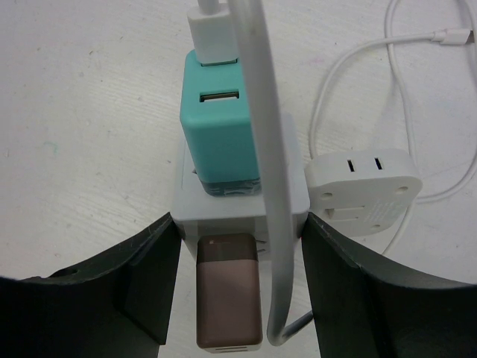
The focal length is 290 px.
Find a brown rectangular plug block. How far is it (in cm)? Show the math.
Location: (229, 286)
Edges: (196, 294), (259, 291)
Size in pixels = √((259 − 196)² + (294 − 291)²) = 63 px
Physical size ≈ 2.6 cm
Distance = focal length × physical size ÷ size in pixels = 290 × 2.6 ÷ 63 = 12.0 cm
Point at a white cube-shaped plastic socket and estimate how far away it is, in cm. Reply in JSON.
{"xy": [224, 218], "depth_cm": 12.2}
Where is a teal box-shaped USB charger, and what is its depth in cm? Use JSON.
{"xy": [220, 137], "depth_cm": 10.0}
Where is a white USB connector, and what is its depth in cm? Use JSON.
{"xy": [212, 33], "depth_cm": 10.3}
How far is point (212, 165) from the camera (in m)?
0.110
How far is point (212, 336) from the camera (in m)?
0.112
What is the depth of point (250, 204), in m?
0.124
